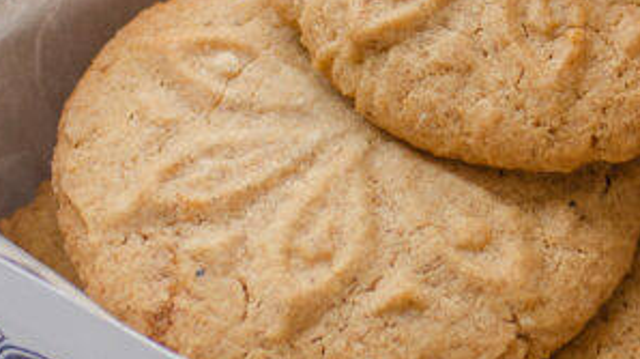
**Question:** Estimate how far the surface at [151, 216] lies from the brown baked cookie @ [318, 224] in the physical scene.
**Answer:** The distance is about 2.5 centimeters.

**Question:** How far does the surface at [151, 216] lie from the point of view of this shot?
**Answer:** 45.4 centimeters from the camera.

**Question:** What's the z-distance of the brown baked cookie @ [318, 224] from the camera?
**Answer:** Maybe 45.2 centimeters.

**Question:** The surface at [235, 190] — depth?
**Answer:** Roughly 45.5 centimeters from the viewpoint.

